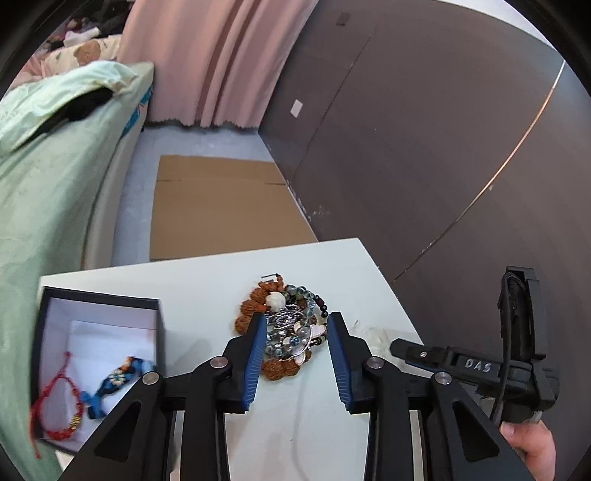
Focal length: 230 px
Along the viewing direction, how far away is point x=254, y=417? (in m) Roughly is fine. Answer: Looks like 0.15 m.
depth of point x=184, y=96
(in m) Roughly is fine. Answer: Close to 1.09 m.
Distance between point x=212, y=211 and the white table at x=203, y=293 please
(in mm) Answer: Best guess: 755 mm.
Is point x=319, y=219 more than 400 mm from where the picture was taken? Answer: yes
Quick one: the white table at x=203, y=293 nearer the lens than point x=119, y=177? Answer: yes
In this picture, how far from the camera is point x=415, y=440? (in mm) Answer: It's 163 mm away.
